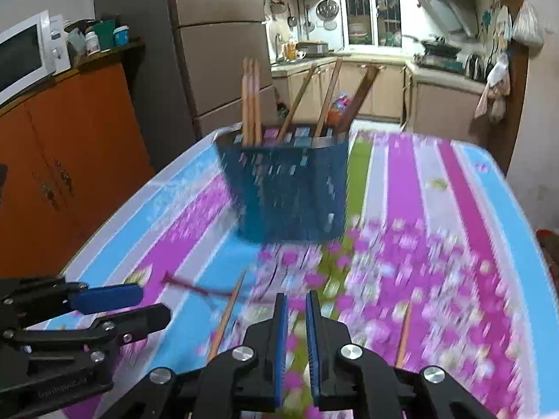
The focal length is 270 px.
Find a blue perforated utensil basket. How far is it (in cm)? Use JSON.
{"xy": [291, 194], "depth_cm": 29.1}
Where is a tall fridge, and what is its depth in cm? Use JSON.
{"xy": [217, 38], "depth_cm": 76.9}
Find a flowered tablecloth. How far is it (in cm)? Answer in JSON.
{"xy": [469, 233], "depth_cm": 32.9}
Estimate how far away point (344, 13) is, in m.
2.41
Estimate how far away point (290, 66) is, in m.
1.78
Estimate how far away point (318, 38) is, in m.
2.69
